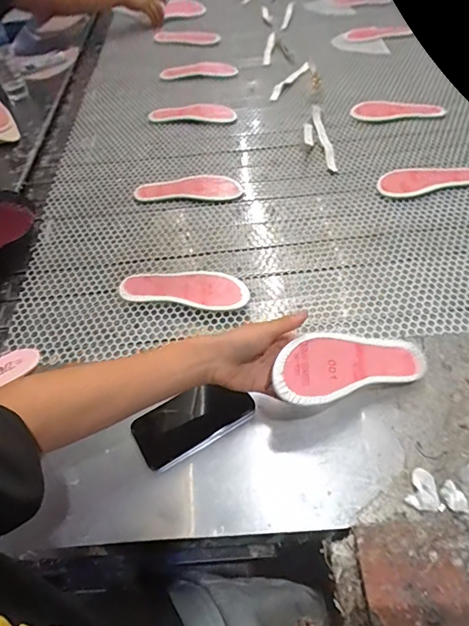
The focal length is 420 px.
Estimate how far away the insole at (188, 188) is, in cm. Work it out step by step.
Edge pixels: (133, 191), (243, 190)
Real size parallel to the image plane ~ 24.2 cm
Apparent size = sqrt((243 - 133)**2 + (191 - 190)**2) = 110 px
Depth = focal length * real size / apparent size = 420 * 24.2 / 110 = 92.4 cm
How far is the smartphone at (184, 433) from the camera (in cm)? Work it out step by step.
Edge pixels: (142, 455), (248, 394)
Real size parallel to the image plane ~ 16.4 cm
Apparent size = sqrt((248 - 142)**2 + (455 - 394)**2) = 122 px
Depth = focal length * real size / apparent size = 420 * 16.4 / 122 = 56.5 cm
